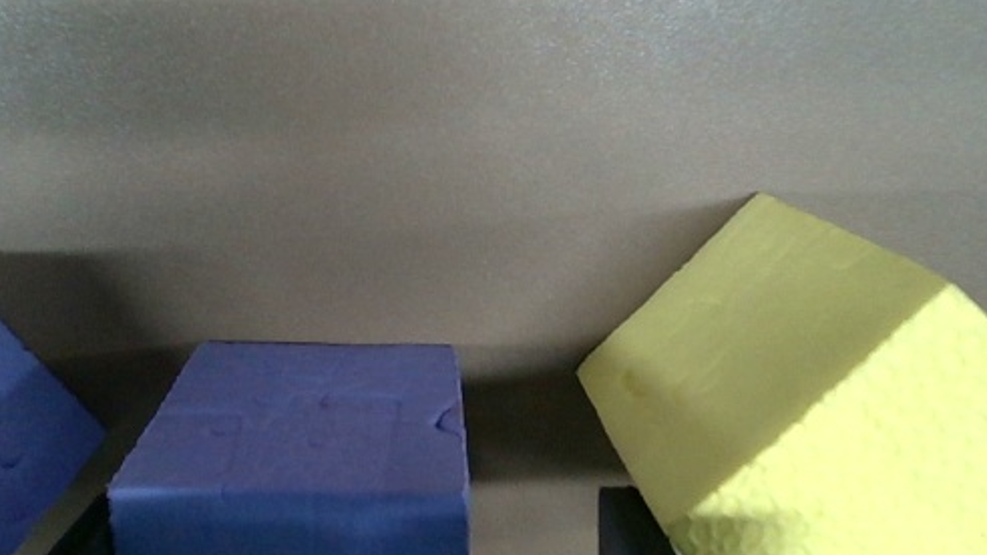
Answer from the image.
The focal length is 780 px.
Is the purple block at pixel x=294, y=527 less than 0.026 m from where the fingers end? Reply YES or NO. NO
